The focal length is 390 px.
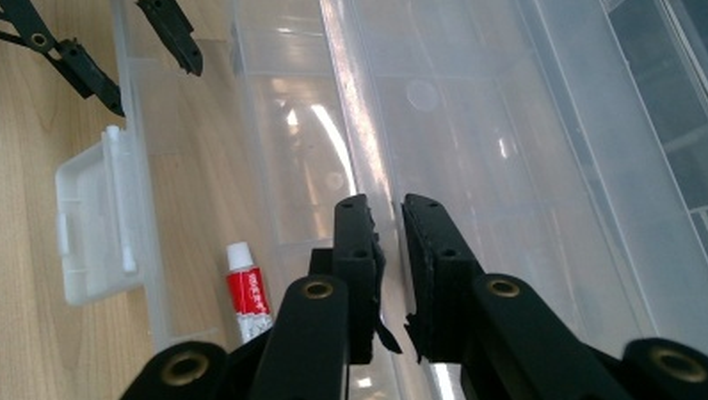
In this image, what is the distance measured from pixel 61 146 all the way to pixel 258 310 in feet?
0.525

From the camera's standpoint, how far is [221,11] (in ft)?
1.022

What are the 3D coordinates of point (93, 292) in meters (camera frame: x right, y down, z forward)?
(-0.119, 0.042, 0.175)

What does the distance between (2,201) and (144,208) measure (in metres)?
0.131

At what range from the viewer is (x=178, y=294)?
0.783ft

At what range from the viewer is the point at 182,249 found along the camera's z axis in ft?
0.811

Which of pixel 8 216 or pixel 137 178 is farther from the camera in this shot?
pixel 8 216

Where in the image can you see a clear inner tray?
(369, 120)

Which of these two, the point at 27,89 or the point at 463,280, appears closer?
the point at 463,280

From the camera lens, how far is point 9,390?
19.6 centimetres

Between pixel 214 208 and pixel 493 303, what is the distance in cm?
23.1

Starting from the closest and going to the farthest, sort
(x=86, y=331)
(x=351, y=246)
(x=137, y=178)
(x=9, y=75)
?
(x=351, y=246) → (x=137, y=178) → (x=86, y=331) → (x=9, y=75)

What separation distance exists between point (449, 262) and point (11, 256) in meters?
0.250

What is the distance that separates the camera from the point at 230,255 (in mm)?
242

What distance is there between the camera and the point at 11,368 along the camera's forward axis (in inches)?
7.83

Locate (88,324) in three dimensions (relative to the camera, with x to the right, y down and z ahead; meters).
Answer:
(-0.150, 0.070, 0.216)

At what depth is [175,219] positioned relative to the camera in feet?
0.824

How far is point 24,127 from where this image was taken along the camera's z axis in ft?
0.768
